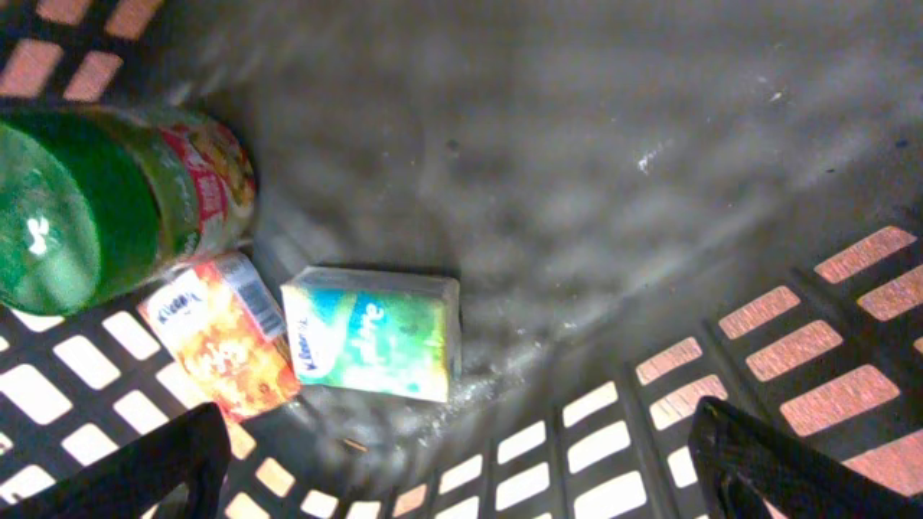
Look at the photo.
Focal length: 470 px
<question>Suppose the floral liner packet near (212,315) got nudged directly away from the green packet near (372,319). Would it move to the right or left in the image?</question>
<answer>left</answer>
<question>Seen from the wrist camera, should the robot steer its gripper right or left to retreat from the green-lidded jar near (130,188)?</question>
<answer>right</answer>
<question>If you cut the picture in two and binned the half without the floral liner packet near (212,315), which half, left or right, did you bin?</question>
<answer>right</answer>
